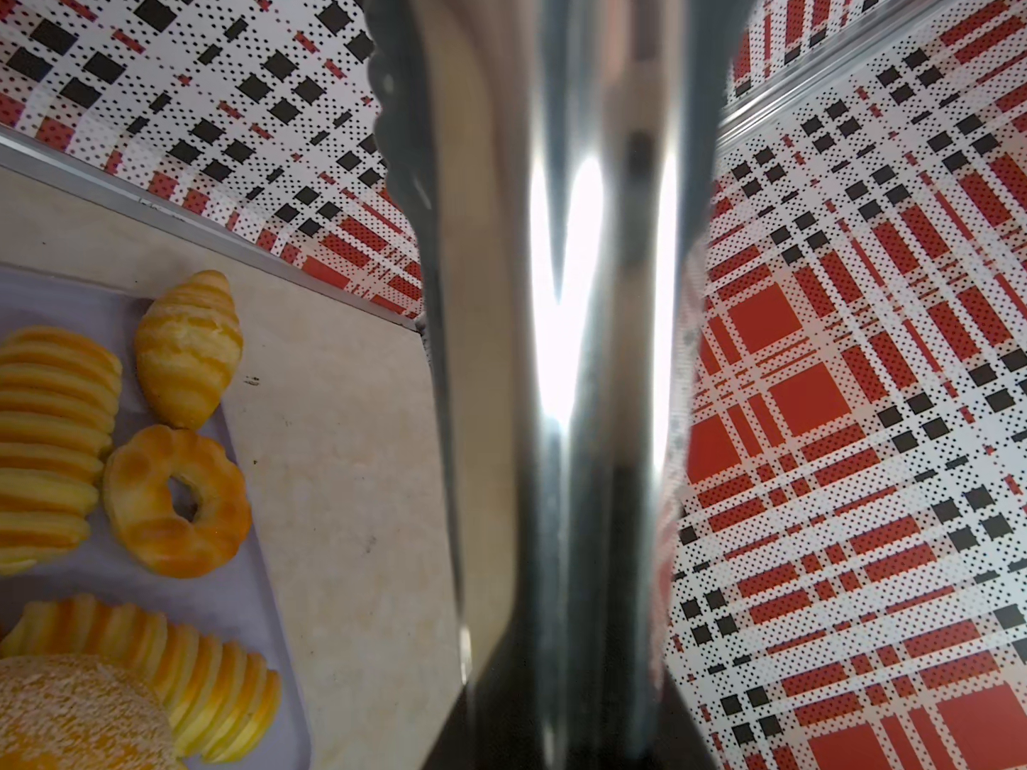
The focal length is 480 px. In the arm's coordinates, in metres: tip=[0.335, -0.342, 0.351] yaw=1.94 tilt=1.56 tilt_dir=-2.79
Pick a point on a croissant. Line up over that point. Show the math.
Croissant: at (190, 342)
Spot straight below the gripper: left of the picture
Offset right in the picture ≈ -0.104 m, after correcting for the viewing angle (in raw pixels, the point is right of the landing spot)
Offset up in the picture ≈ 0.284 m
Picture right, in the arm's axes = (cos(yaw), sin(yaw)) = (cos(1.94), sin(1.94)) = (-0.361, 0.933)
Picture up, in the arm's axes = (-sin(yaw), cos(yaw)) = (-0.933, -0.361)
Move = offset right * picture right + offset up * picture up = -0.104 * (-0.361, 0.933) + 0.284 * (-0.933, -0.361) = (-0.227, -0.200) m
Goal = tip + move = (0.335, -0.342) + (-0.227, -0.200) = (0.108, -0.542) m
Length of the move = sqrt((-0.227)^2 + (-0.200)^2) = 0.303 m
Lined up to begin with (within 0.02 m)? 0.303 >= 0.02, so no
